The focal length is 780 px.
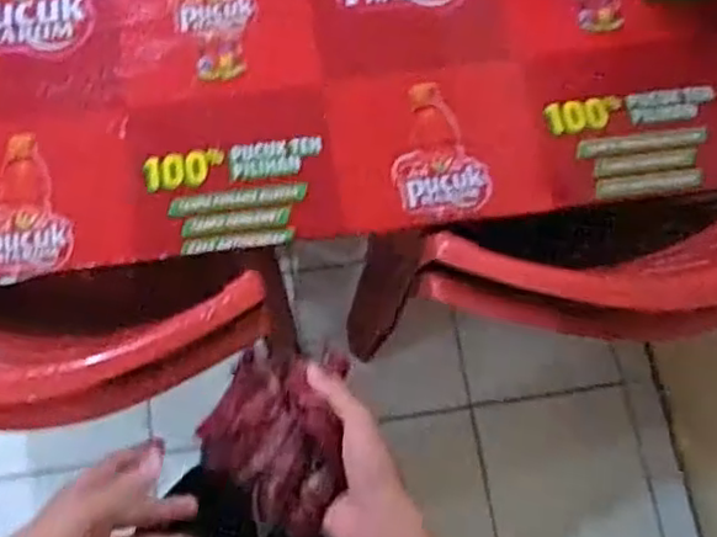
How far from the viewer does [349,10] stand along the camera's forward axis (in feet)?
2.87

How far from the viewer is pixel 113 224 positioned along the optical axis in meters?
0.79

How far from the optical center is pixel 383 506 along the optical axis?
59.6 centimetres

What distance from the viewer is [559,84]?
85.7cm

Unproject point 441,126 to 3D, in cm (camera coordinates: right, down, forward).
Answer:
(8.9, -15.9, 83.8)

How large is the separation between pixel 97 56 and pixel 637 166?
0.60 metres

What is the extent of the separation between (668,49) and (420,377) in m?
0.85

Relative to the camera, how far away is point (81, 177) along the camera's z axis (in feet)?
2.63

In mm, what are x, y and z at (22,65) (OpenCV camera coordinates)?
(-376, -228, 822)

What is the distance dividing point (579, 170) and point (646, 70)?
0.15 meters

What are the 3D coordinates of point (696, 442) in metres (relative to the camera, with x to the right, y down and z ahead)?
(0.591, 0.292, 1.466)

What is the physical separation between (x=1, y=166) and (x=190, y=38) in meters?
0.25

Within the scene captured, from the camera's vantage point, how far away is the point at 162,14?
846 millimetres

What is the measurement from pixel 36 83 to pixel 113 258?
0.717 feet

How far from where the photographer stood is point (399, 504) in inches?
23.41

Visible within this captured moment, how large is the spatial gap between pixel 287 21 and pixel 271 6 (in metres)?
0.03

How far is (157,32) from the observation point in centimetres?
84.5

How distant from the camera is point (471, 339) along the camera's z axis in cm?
155.0
